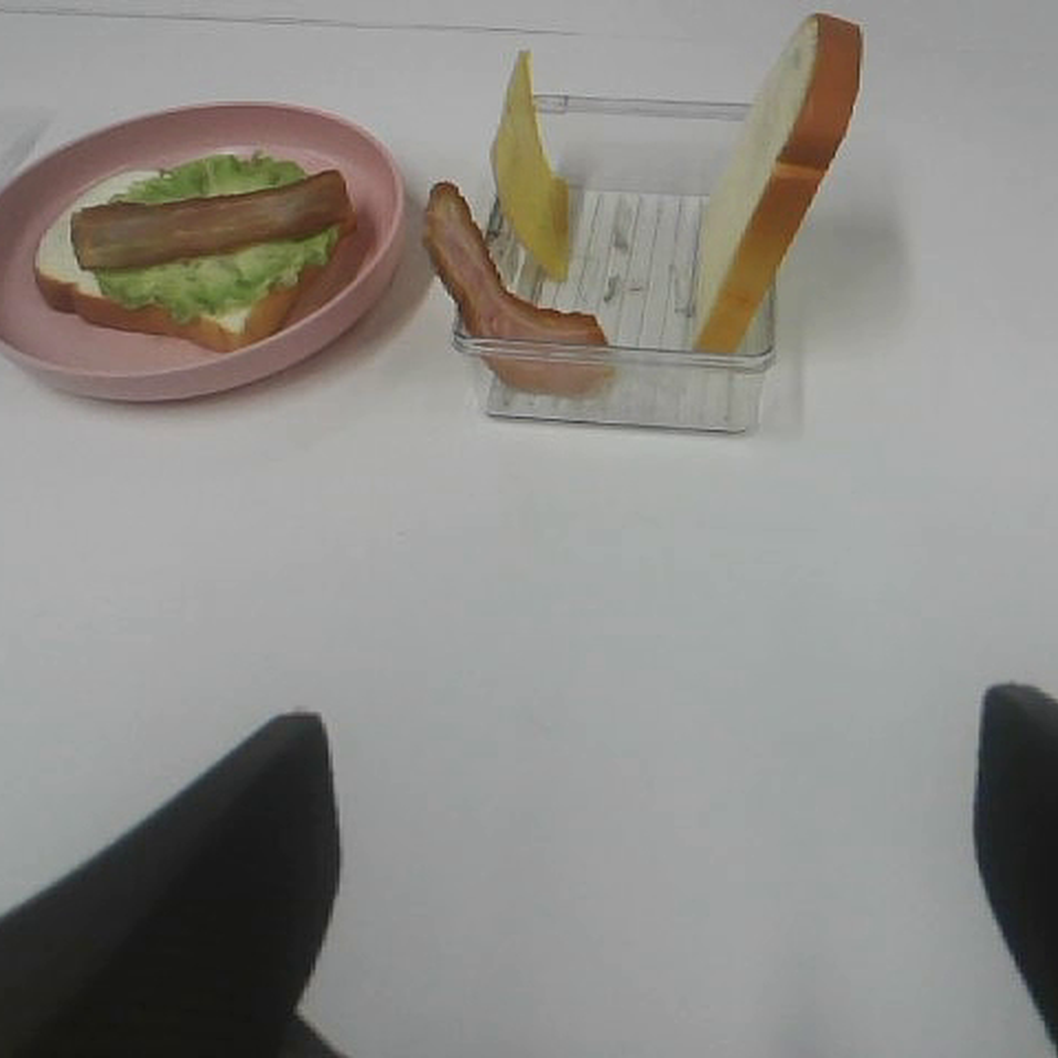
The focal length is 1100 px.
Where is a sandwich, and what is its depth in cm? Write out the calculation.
Location: (201, 252)
Edge pixels: (62, 214), (321, 270)
Size in pixels = √((321 − 62)² + (270 − 214)²) = 265 px
True size ≈ 12.2 cm
Distance = focal length × true size / size in pixels = 1100 × 12.2 / 265 = 50.6 cm
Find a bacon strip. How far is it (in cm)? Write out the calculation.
Location: (122, 232)
Edge pixels: (74, 242), (349, 201)
Size in pixels = √((349 − 74)² + (242 − 201)²) = 278 px
True size ≈ 12.5 cm
Distance = focal length × true size / size in pixels = 1100 × 12.5 / 278 = 49.5 cm
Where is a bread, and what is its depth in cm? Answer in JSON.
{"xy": [799, 120], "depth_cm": 41.8}
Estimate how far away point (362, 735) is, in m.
0.387
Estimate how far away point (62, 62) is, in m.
0.681
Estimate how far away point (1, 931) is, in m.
0.077
